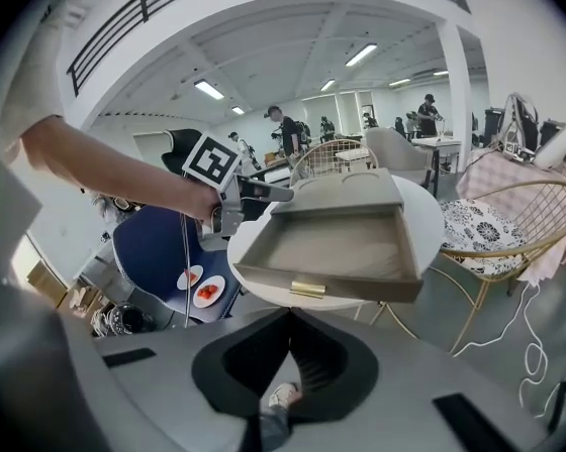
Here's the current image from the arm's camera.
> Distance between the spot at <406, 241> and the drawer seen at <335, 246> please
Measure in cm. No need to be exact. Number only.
10
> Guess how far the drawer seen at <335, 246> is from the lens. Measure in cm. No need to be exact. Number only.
22
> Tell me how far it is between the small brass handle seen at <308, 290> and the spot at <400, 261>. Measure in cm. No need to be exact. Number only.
12
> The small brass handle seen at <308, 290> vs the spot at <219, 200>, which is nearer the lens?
small brass handle seen at <308, 290>
